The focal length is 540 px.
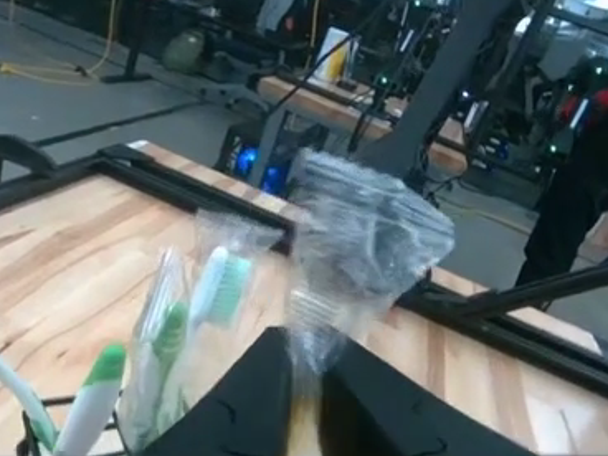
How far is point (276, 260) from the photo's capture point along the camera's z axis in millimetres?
670

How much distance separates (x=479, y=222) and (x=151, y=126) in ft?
8.088

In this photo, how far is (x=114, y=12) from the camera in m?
4.582

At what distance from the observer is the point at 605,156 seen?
1949mm

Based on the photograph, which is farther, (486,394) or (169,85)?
(169,85)

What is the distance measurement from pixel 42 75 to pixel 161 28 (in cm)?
125.9

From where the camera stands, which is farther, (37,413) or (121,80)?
(121,80)

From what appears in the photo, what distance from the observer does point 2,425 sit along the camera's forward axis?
316mm

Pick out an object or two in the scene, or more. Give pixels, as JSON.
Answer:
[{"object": "crumpled clear wrapper", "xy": [364, 250]}]

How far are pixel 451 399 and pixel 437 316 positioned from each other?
0.494ft

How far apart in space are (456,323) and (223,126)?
3.878 m

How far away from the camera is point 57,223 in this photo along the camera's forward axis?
1.823ft

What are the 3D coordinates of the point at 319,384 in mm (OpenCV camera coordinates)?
(3, 27, 91)

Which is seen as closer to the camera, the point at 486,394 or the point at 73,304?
the point at 73,304

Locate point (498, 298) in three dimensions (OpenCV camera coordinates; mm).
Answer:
(230, 85, 660)

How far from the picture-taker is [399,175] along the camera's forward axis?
61.3 cm

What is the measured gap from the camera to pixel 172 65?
15.830ft

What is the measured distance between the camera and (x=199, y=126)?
4.093m
